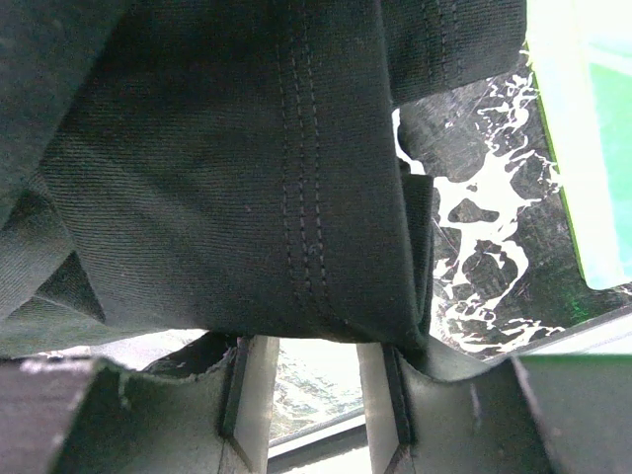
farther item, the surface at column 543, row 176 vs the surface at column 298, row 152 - the surface at column 543, row 176
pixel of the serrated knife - not visible
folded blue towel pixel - no folded blue towel in this image
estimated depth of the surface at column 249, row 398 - 8.5 cm
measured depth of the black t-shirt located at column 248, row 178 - 7.9 cm
